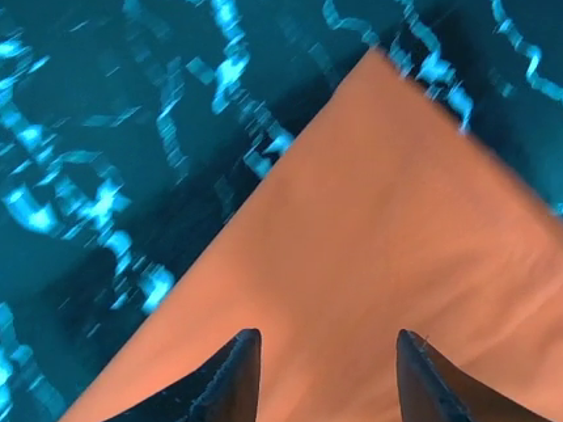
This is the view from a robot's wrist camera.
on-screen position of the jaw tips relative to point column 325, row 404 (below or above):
above
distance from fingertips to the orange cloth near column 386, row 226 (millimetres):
76
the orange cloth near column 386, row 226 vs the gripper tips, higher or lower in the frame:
higher
